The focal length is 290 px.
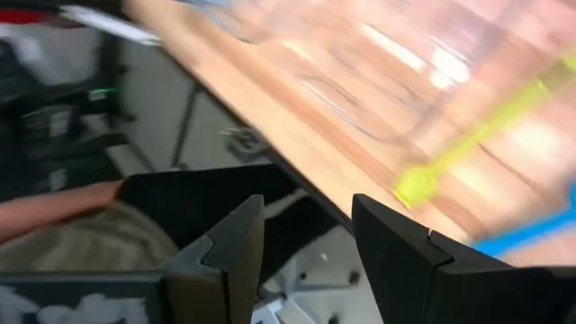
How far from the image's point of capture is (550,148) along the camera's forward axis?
262 millimetres

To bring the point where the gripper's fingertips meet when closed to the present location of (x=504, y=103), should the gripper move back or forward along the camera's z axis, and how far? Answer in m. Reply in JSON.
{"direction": "forward", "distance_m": 0.164}

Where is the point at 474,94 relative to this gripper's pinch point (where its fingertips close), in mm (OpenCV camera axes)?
(173, -84, 175)

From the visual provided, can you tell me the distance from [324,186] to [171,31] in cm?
38.8

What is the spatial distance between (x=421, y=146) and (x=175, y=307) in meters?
0.336

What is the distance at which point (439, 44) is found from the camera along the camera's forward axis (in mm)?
289

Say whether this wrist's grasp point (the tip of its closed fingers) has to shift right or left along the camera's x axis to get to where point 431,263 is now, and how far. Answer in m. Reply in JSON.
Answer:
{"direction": "right", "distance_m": 0.020}

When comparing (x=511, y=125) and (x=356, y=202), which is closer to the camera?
(x=356, y=202)

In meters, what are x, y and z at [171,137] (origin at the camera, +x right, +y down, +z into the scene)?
(-0.798, -0.172, 2.031)

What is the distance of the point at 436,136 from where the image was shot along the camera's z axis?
0.316 meters

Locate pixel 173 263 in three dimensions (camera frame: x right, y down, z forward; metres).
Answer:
(-0.024, 0.021, 0.061)

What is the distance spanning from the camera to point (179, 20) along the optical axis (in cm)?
50.1

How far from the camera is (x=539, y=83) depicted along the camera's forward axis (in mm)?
254

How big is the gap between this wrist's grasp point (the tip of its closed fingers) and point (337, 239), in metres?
1.453

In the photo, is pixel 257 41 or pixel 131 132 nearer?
pixel 257 41

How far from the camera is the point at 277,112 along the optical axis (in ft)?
1.426

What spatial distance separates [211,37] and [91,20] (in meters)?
0.263

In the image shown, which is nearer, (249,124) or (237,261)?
(237,261)

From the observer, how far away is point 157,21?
0.538 metres

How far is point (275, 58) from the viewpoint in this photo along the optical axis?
16.18 inches

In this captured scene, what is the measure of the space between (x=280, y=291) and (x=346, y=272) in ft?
1.219

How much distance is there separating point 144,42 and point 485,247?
64.8 centimetres

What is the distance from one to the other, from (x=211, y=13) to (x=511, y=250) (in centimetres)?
49.9

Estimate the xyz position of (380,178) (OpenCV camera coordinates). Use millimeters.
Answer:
(118, 21, 369)

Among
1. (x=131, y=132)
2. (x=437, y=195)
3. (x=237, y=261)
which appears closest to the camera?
(x=237, y=261)

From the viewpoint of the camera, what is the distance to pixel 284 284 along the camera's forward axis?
158.4 centimetres

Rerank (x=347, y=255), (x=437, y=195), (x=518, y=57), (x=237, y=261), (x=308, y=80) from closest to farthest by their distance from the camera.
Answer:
(x=237, y=261)
(x=518, y=57)
(x=437, y=195)
(x=308, y=80)
(x=347, y=255)
